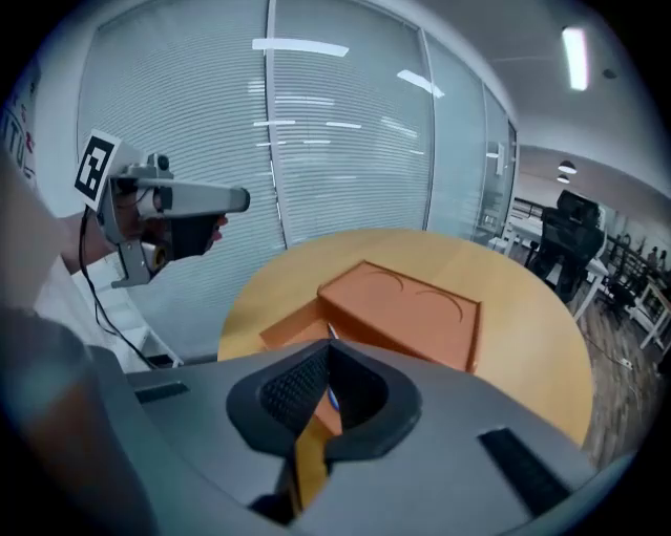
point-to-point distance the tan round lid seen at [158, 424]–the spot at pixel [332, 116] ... no tan round lid in view
nearer of the spot at pixel [396, 253] and the spot at pixel [239, 330] ... the spot at pixel [239, 330]
the spot at pixel [436, 216] observed depth ... 1197 millimeters
closest between the lid seen at [403, 308] and the spot at pixel [277, 244] ... the lid seen at [403, 308]
